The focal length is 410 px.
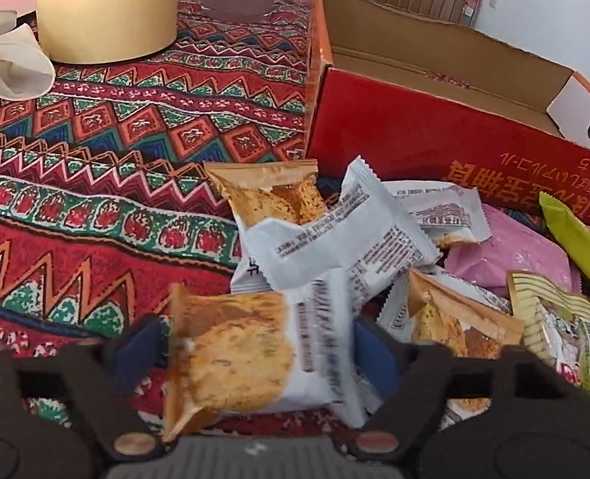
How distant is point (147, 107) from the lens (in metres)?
0.274

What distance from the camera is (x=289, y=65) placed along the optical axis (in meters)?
0.362

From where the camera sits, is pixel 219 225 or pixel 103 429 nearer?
pixel 103 429

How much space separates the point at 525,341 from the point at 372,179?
0.353 ft

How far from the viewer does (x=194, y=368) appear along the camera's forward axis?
0.128 meters

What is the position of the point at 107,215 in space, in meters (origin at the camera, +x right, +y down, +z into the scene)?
(-0.097, -0.012, 0.198)

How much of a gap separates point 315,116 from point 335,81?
0.026 meters

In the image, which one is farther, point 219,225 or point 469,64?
point 469,64

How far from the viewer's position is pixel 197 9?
457 millimetres

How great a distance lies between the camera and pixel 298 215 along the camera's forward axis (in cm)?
20.6

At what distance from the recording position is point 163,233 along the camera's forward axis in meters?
0.199

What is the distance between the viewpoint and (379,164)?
9.51 inches

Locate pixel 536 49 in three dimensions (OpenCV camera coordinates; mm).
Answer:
(942, -703, 1266)

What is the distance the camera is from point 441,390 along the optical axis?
0.079 meters

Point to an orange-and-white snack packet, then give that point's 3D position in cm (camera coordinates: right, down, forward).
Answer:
(241,351), at (-1.7, 3.7, 13.1)

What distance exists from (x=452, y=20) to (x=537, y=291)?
1.155 meters

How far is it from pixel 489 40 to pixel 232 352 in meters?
0.425

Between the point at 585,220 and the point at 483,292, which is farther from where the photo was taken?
the point at 585,220

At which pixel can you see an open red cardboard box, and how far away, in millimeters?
[457, 130], 219 millimeters
